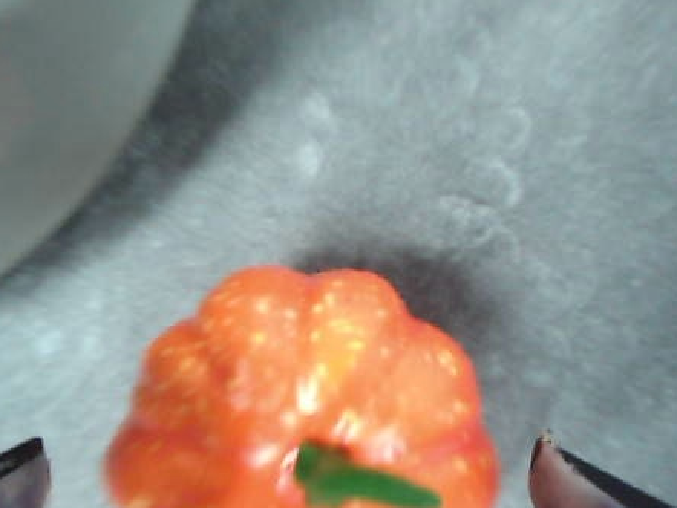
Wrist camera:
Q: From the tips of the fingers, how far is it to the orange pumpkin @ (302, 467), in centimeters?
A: ~0.5 cm
